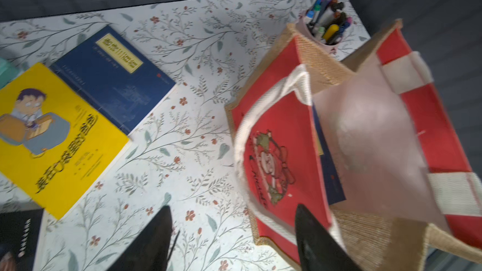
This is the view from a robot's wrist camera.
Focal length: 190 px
<question>Suppose the image is mirrored across its vertical midline. Is the blue book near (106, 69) then left or right of centre?</question>
<answer>right</answer>
<question>In a 180-degree rotated copy of this photo, is the gripper to the right of the blue book?</question>
<answer>no</answer>
